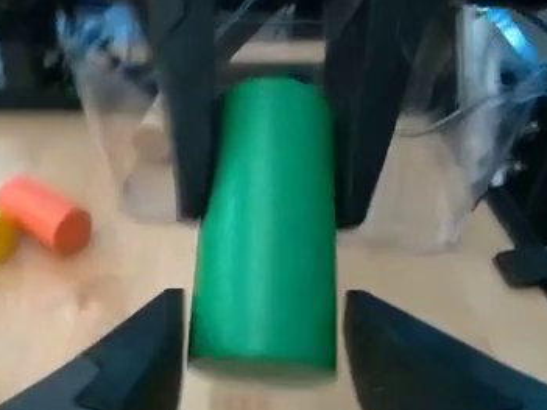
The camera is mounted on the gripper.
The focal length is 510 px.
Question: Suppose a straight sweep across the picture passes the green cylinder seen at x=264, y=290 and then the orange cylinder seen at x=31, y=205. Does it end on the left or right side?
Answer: Left

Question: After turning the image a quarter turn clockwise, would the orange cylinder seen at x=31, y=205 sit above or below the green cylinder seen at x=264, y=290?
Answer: Above

